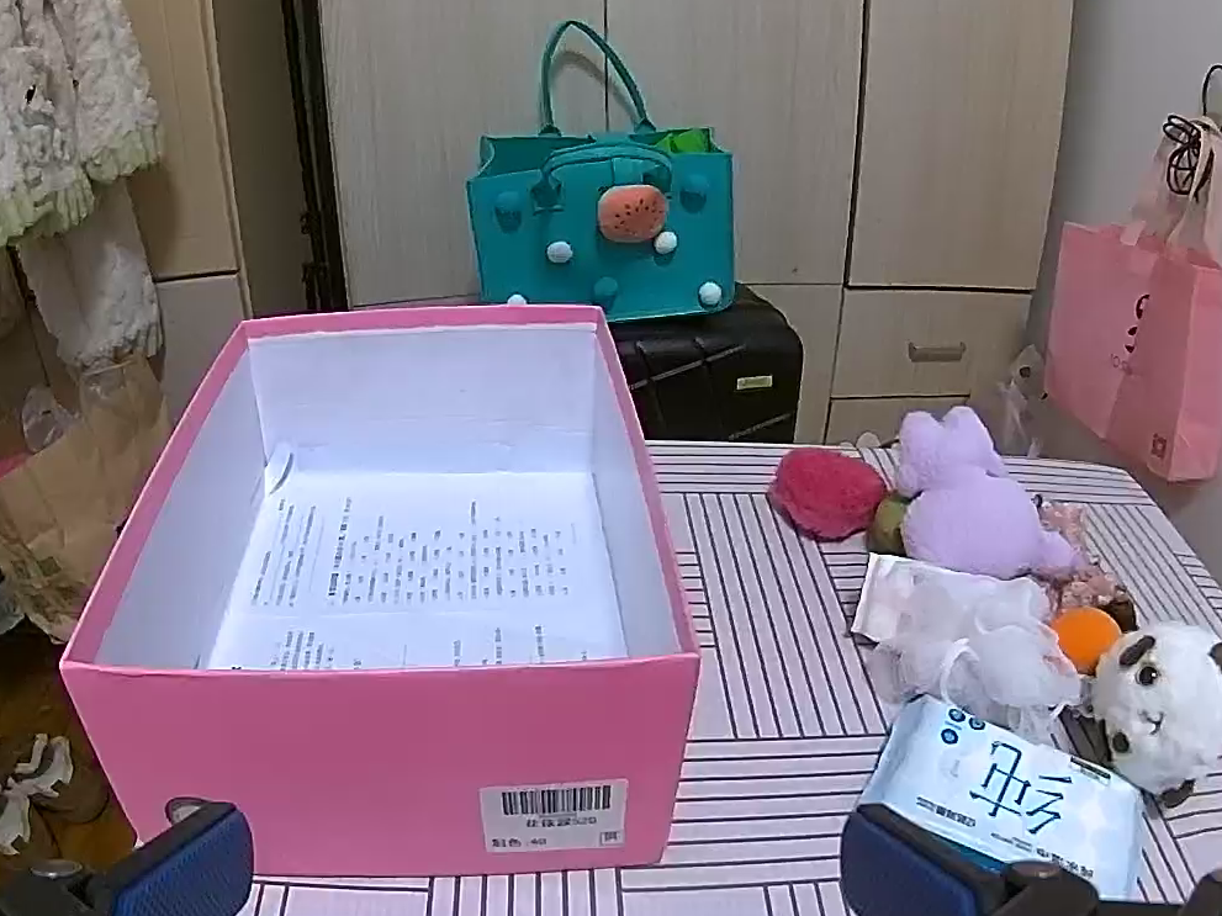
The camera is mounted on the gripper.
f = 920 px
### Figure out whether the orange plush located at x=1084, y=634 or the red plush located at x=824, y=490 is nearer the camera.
orange plush

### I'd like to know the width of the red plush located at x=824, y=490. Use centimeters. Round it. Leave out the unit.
6

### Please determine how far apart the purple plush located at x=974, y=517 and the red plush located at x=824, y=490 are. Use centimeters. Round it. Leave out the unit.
9

